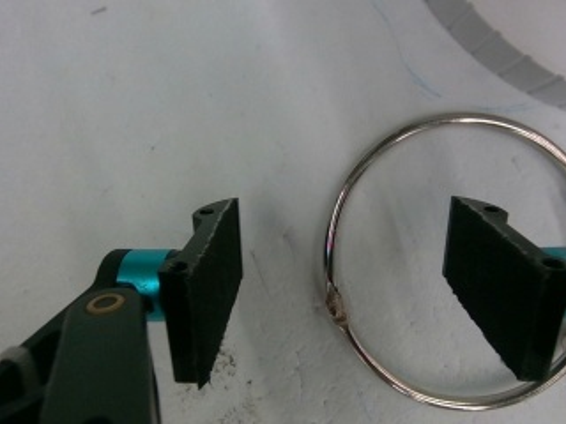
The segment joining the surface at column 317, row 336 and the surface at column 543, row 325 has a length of 69 millimetres.
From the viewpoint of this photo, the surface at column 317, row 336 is 119 millimetres away.
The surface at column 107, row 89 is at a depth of 117 millimetres.
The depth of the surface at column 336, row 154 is 116 millimetres.
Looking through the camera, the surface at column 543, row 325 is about 61 millimetres away.
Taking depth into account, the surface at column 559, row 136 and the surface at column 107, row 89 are 138 millimetres apart.
